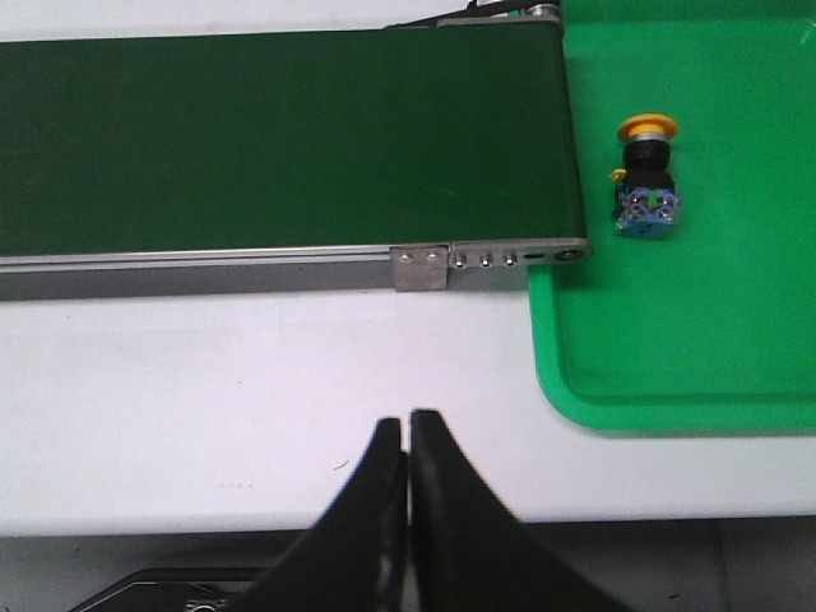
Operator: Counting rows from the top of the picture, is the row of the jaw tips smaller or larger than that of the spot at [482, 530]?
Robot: smaller
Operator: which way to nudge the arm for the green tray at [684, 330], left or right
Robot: right
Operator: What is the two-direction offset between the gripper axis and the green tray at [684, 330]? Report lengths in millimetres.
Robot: right: 168, then down: 89
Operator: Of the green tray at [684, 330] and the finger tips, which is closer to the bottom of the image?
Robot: the finger tips
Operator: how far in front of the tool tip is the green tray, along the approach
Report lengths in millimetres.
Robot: 260
